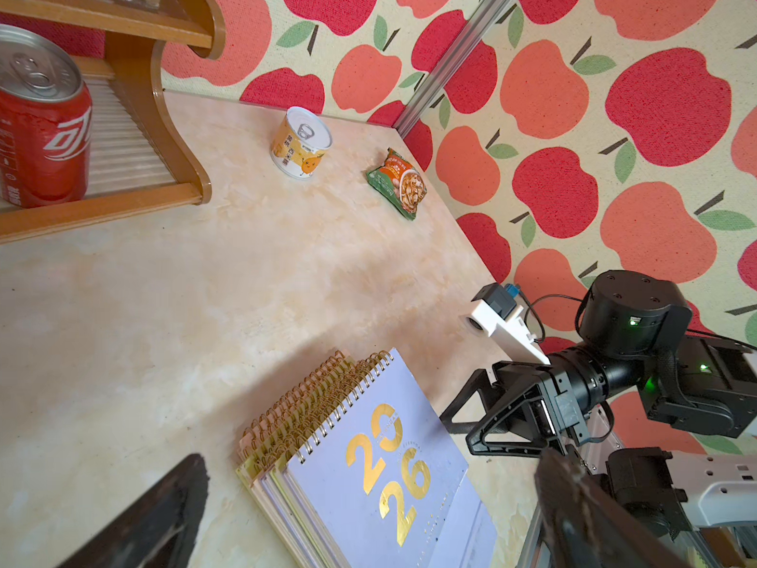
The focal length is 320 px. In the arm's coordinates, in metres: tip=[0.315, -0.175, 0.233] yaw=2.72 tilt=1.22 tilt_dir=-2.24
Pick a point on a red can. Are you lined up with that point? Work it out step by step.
Red can: pixel (23, 93)
Going straight down, the gripper lands at: (197, 522)
Offset right in the picture ≈ -0.183 m
Offset up in the picture ≈ 0.186 m
Picture right, in the arm's axes = (cos(yaw), sin(yaw)) = (cos(2.72), sin(2.72)) = (-0.912, 0.409)
Picture up, in the arm's axes = (-sin(yaw), cos(yaw)) = (-0.409, -0.912)
Move = offset right × picture right + offset up × picture up = -0.183 × (-0.912, 0.409) + 0.186 × (-0.409, -0.912) = (0.091, -0.244) m
Target = tip + move = (0.315, -0.175) + (0.091, -0.244) = (0.406, -0.419) m
Distance to move = √(0.091² + (-0.244)²) = 0.260 m
Lined up (within 0.02 m)? 0.260 ≥ 0.02, so no
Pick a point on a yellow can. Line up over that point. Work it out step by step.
Yellow can: pixel (302, 141)
Going straight down, the gripper lands at: (197, 522)
Offset right in the picture ≈ 0.000 m
Offset up in the picture ≈ 0.403 m
Picture right, in the arm's axes = (cos(yaw), sin(yaw)) = (cos(2.72), sin(2.72)) = (-0.912, 0.409)
Picture up, in the arm's axes = (-sin(yaw), cos(yaw)) = (-0.409, -0.912)
Move = offset right × picture right + offset up × picture up = 0.000 × (-0.912, 0.409) + 0.403 × (-0.409, -0.912) = (-0.165, -0.368) m
Target = tip + move = (0.315, -0.175) + (-0.165, -0.368) = (0.150, -0.543) m
Distance to move = √((-0.165)² + (-0.368)²) = 0.403 m
Lined up already (within 0.02 m)? 0.403 ≥ 0.02, so no
